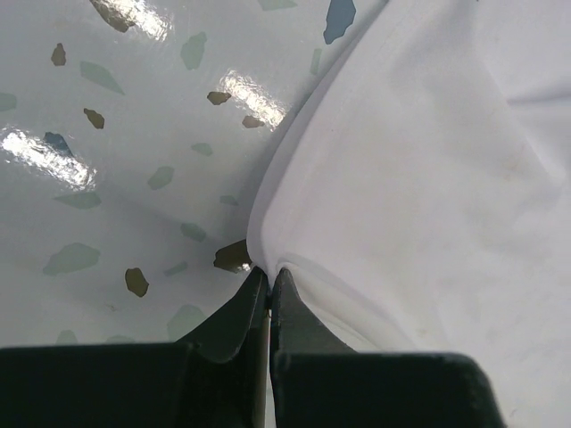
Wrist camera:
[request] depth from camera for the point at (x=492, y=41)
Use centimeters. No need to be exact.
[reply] 17
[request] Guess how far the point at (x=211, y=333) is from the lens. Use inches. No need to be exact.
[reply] 3
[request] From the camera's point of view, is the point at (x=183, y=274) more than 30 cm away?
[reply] No.
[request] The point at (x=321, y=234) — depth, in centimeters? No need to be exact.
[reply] 17
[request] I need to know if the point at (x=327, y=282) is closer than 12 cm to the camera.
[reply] No.
